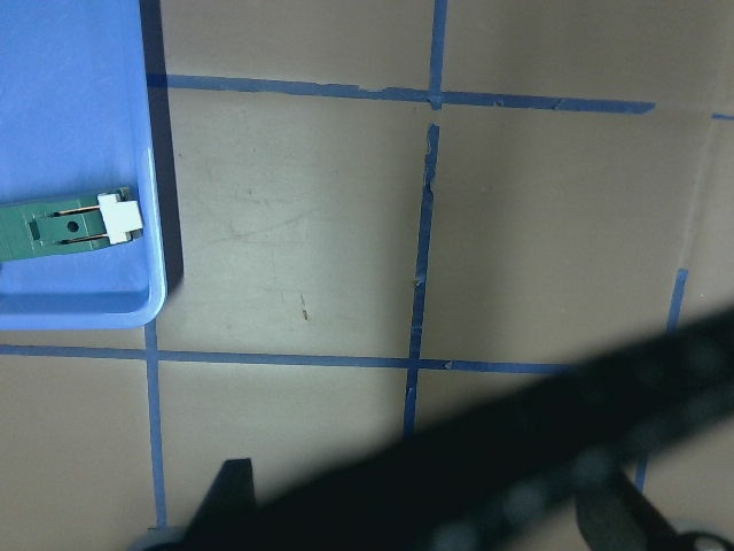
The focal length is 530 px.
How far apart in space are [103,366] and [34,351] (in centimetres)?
6.2

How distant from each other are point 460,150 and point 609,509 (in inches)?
14.66

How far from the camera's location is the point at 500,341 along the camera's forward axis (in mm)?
496

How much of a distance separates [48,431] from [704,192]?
0.639 metres

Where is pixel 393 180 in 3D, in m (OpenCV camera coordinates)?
(0.020, -0.082, 0.453)

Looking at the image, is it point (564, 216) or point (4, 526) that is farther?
point (4, 526)

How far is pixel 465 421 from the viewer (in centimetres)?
51.7

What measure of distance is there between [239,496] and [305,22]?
0.393 metres

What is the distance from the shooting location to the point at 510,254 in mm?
474

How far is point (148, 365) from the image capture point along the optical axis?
0.489 m

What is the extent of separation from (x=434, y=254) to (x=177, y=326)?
24.0 cm

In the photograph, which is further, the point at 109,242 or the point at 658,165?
the point at 658,165

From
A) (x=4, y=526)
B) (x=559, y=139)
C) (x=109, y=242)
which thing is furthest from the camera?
(x=4, y=526)

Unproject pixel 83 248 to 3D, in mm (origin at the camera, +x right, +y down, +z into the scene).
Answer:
(-222, -23, 411)

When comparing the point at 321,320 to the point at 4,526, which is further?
the point at 4,526

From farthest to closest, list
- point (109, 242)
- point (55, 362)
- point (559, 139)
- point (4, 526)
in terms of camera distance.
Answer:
point (4, 526)
point (55, 362)
point (559, 139)
point (109, 242)

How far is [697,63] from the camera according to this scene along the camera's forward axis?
43.7 centimetres

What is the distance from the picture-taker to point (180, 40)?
417 millimetres

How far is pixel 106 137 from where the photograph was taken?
1.420 feet

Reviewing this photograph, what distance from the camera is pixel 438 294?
481 mm

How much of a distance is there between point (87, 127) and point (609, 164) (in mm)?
436

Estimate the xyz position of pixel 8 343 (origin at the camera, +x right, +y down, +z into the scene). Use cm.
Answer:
(-32.6, 6.0, 47.8)

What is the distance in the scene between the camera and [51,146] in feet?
1.421
